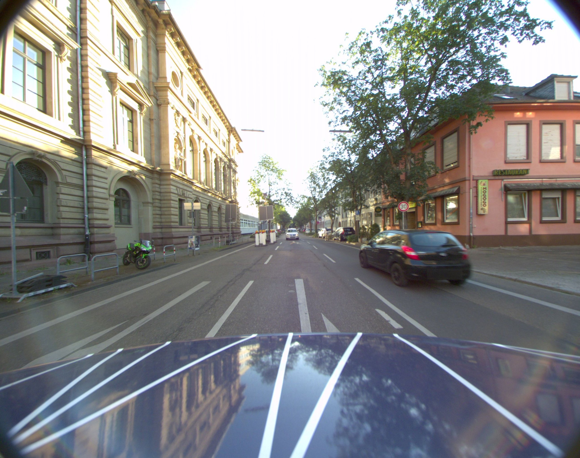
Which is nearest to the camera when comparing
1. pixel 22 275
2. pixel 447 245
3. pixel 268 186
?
pixel 447 245

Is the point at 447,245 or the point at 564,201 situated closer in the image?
the point at 447,245

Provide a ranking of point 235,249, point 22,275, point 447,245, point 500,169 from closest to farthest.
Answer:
point 447,245 → point 22,275 → point 500,169 → point 235,249

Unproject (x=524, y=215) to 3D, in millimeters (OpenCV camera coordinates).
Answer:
(13930, -914, 12171)

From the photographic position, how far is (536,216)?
12.1 meters

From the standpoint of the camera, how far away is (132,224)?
523 inches

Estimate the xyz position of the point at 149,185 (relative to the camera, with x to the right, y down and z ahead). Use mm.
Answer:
(-9714, -3154, 13963)

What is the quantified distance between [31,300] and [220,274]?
448 centimetres

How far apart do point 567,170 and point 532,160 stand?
84.5 inches

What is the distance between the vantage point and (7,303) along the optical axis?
447 centimetres

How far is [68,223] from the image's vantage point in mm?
9194

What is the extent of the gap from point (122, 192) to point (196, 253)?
5731 mm

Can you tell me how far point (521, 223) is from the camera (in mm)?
11985

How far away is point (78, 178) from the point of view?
31.7ft

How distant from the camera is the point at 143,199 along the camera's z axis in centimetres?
1375

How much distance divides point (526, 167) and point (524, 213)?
269 cm

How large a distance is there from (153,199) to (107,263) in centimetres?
576

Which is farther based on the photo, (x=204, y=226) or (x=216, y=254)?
(x=204, y=226)

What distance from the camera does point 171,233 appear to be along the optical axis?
14.7 metres

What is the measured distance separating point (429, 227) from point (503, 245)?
13.4 ft

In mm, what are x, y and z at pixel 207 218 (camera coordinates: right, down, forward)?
(-8874, -1321, 21606)

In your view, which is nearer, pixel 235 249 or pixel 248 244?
pixel 235 249

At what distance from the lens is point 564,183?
12.0 metres
